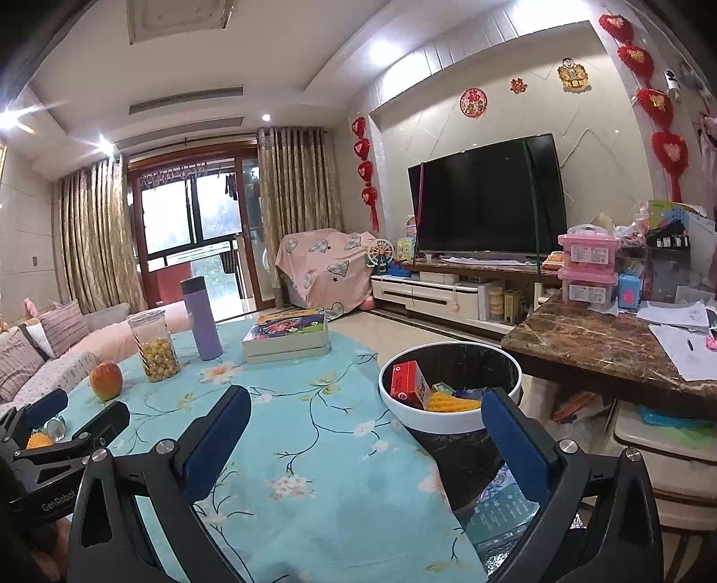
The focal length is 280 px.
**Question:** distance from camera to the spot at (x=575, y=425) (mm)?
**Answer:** 513 mm.

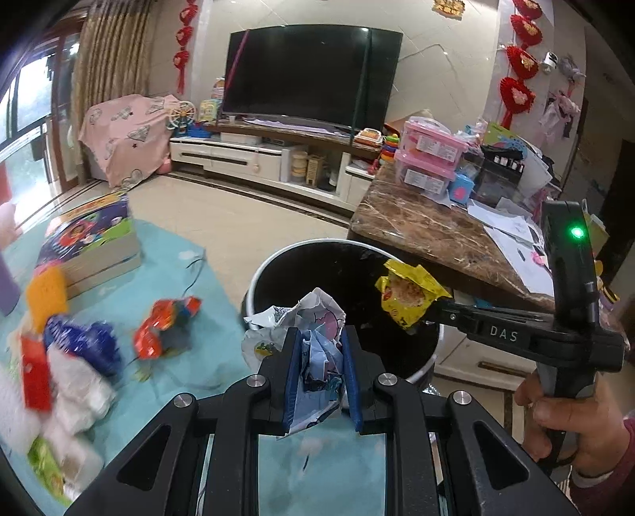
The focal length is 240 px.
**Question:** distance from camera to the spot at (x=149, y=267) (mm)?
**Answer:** 221 mm.

